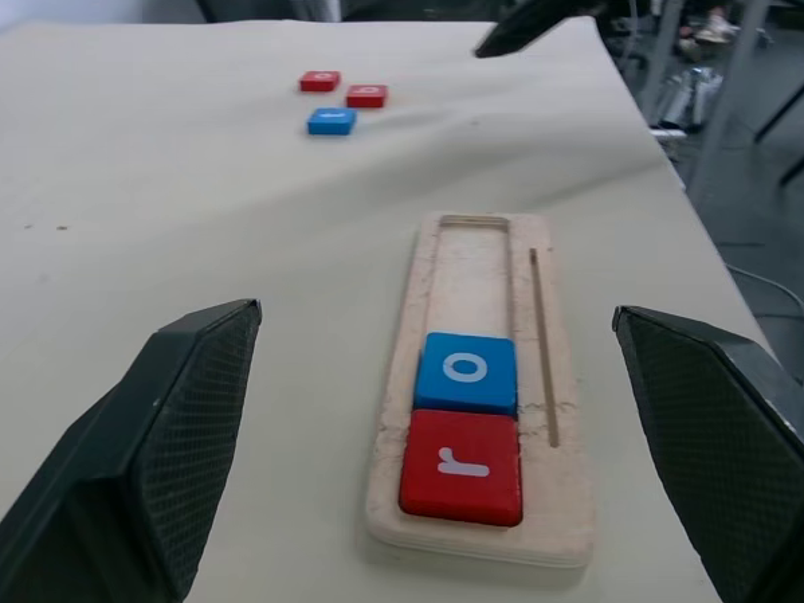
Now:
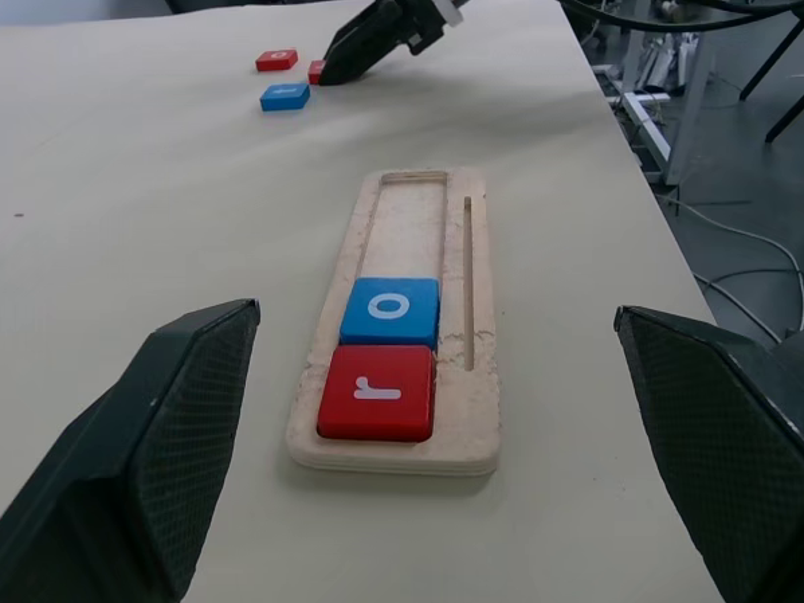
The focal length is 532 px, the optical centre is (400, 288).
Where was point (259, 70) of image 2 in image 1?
[302, 90]
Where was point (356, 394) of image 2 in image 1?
[440, 467]
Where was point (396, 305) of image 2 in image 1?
[473, 367]
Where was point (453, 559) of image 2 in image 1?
out of view
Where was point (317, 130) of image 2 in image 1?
[365, 160]
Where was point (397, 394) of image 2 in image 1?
[485, 471]
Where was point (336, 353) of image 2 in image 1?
[413, 418]
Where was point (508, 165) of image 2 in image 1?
[565, 213]
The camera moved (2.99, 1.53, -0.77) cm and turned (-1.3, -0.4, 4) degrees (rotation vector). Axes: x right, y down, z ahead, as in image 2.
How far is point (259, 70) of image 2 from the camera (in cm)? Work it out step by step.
In image 1: (302, 90)
Lens distortion: small
With the camera's turn undone = (302, 90) rotated by (1.3, 0.4, -4) degrees = (291, 84)
Parallax in x = 291 - 259 = 32 px
Pixels from centre = 291 - 400 = -109 px
Depth = (focal length * move right - pixels from centre * move ahead) / parallax = (532 * 2.99 - (-109) * (-0.77)) / 32 = (1590.68 - 83.93) / 32 = 1506.75 / 32 = 47.1 cm
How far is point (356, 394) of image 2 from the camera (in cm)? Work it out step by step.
In image 1: (440, 467)
Lens distortion: small
With the camera's turn undone = (440, 467) rotated by (1.3, 0.4, -4) degrees = (455, 450)
Parallax in x = 455 - 356 = 99 px
Pixels from centre = 455 - 400 = 55 px
Depth = (focal length * move right - pixels from centre * move ahead) / parallax = (532 * 2.99 - 55 * (-0.77)) / 99 = (1590.68 - (-42.35)) / 99 = 1633.03 / 99 = 16.5 cm
